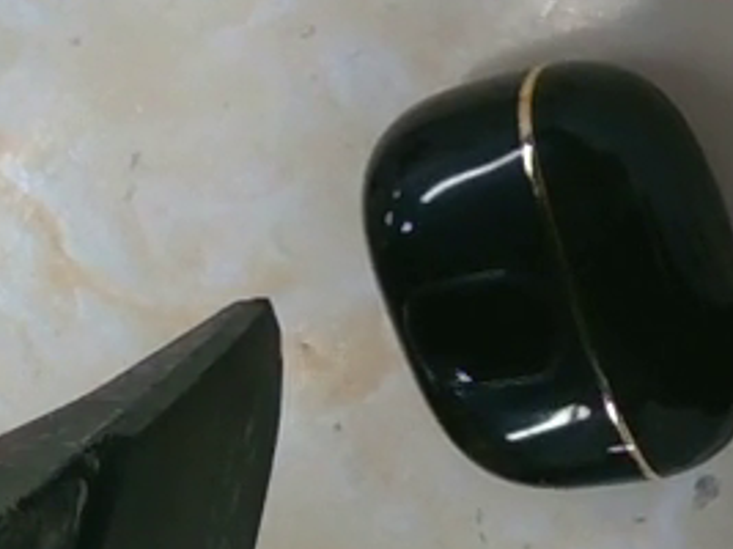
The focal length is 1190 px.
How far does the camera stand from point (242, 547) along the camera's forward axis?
140mm

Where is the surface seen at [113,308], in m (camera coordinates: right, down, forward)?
(-0.040, 0.005, 0.205)

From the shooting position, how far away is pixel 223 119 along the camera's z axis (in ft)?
0.586

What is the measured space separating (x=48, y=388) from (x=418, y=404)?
7.3 centimetres

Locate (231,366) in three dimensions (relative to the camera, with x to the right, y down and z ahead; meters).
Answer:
(-0.013, 0.009, 0.130)

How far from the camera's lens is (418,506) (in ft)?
0.625

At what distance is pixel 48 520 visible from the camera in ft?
0.294

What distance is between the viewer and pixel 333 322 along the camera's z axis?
0.603ft

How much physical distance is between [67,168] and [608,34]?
0.094 meters

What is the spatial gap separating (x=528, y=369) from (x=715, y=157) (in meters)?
0.036

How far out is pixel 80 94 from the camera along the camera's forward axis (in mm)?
190

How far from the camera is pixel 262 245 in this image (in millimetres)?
184

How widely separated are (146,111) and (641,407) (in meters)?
0.090

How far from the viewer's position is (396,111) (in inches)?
6.44

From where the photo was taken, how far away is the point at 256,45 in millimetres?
171

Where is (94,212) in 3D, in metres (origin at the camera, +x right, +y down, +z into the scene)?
(-0.042, -0.010, 0.199)

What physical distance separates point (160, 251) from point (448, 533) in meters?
0.063

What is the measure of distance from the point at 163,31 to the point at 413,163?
0.056 metres
